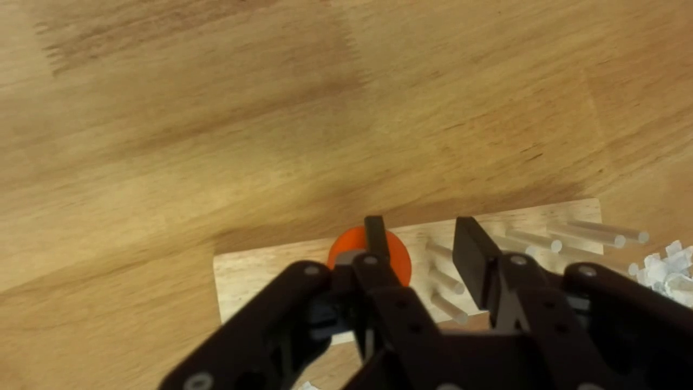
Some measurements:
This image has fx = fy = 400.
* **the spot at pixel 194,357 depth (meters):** 0.08
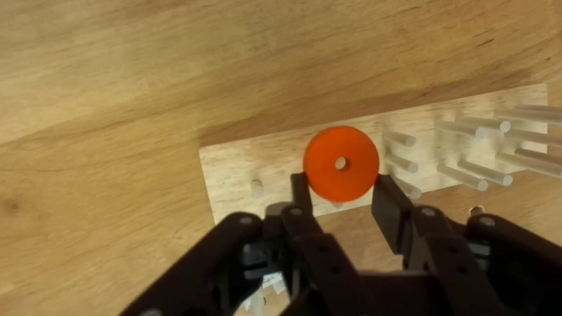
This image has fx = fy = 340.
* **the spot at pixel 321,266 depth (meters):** 0.09
